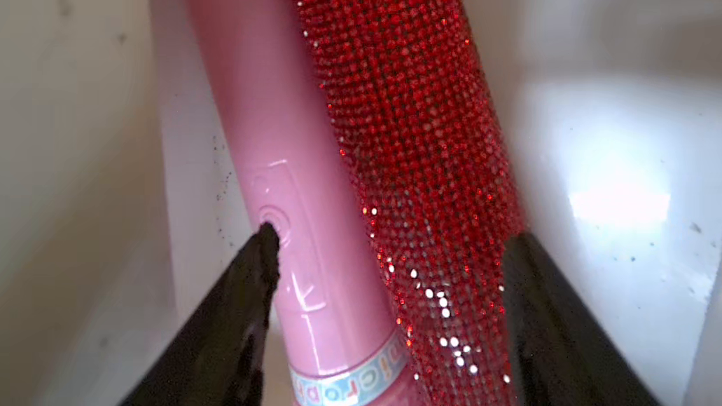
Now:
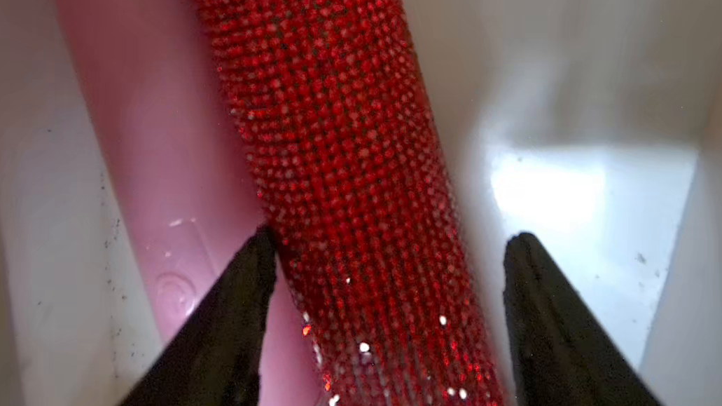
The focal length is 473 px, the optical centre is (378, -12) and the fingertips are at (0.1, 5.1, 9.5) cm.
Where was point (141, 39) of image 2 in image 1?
[245, 16]
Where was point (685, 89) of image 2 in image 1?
out of view
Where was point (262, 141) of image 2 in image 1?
[337, 91]
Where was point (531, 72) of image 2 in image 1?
[577, 39]
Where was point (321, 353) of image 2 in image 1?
[392, 294]
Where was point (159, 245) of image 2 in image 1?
[260, 181]
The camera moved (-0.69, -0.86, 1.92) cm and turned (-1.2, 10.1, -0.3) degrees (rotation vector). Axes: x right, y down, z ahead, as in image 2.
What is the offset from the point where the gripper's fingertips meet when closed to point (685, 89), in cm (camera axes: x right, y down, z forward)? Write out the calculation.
In image 1: out of view, so can't triangulate
Depth ≈ 11.1 cm
Right of the camera ≈ 7.2 cm
Down from the camera ≈ 2.2 cm
From the fingertips = (right, down, depth) − fingertips = (7.2, 2.2, 11.1) − (0.1, 5.1, 9.5) = (7.1, -2.9, 1.6) cm
Between the fingers? no
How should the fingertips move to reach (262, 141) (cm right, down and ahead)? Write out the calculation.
In image 1: (337, 91)
Lens distortion: small
Without the rotation = (337, 91) rotated by (1.2, -10.1, 0.3) degrees = (251, 83)
Disparity in y = 83 − 141 = -58 px
Pixels from centre = 83 − (-12) = 95 px
Depth = (focal length × move down − pixels from centre × move ahead) ÷ disparity = (473 × (-0.86) − 95 × 1.92) ÷ (-58) = (-406.78 − 182.4) ÷ (-58) = -589.18 ÷ (-58) = 10.2 cm
Right of the camera ≈ -2.5 cm
Down from the camera ≈ 3.1 cm
From the fingertips = (right, down, depth) − fingertips = (-2.5, 3.1, 10.2) − (0.1, 5.1, 9.5) = (-2.6, -2.0, 0.7) cm
Between the fingers? maybe
